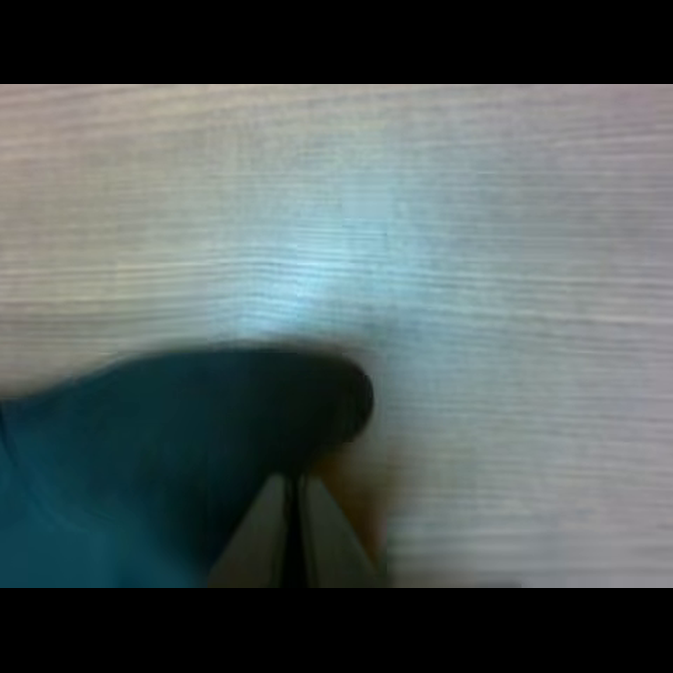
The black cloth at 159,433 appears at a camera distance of 22.0 centimeters.
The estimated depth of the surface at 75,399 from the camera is 22.2 centimeters.
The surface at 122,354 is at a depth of 22.3 centimeters.
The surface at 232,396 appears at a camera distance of 21.9 centimeters.
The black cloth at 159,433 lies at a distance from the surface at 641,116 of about 27.0 centimeters.
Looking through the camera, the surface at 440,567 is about 21.9 centimeters away.
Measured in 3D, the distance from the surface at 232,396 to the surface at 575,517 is 16.8 centimeters.
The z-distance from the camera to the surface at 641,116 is 21.7 centimeters.
